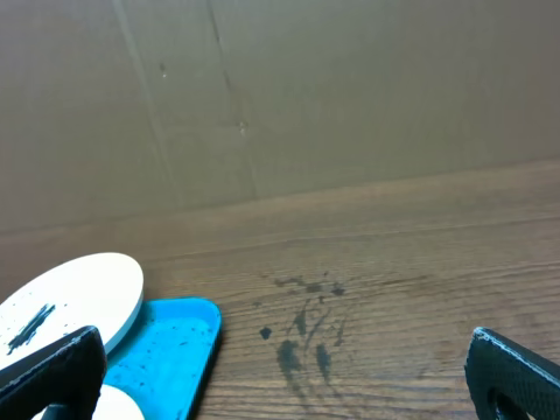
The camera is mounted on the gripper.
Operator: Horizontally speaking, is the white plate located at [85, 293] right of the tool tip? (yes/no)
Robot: No.
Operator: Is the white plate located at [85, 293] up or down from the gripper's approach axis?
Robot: Down.
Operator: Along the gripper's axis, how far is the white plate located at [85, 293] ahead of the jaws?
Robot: About 297 mm.
